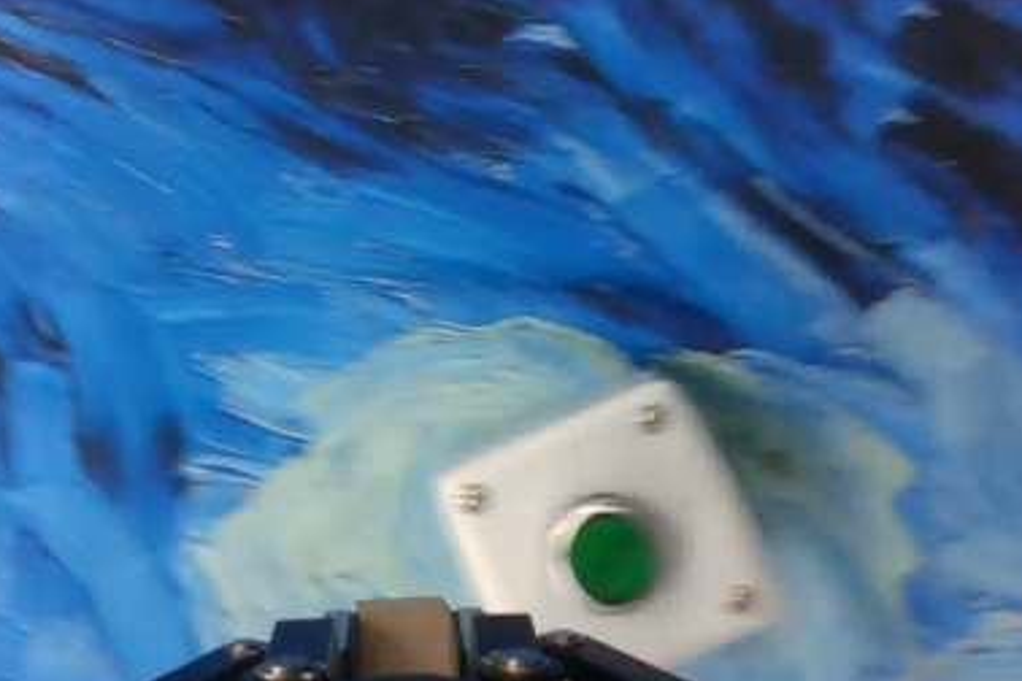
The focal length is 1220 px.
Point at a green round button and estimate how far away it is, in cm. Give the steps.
Location: (615, 531)
Opposite edges: (596, 517), (633, 602)
Apparent span = √((633 - 596)² + (602 - 517)²) = 93 px
Actual span ≈ 2.2 cm
Depth = focal length · actual span / apparent span = 1220 · 2.2 / 93 = 28.9 cm
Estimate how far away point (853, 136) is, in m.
0.38
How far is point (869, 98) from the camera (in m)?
0.38
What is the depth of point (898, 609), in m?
0.38
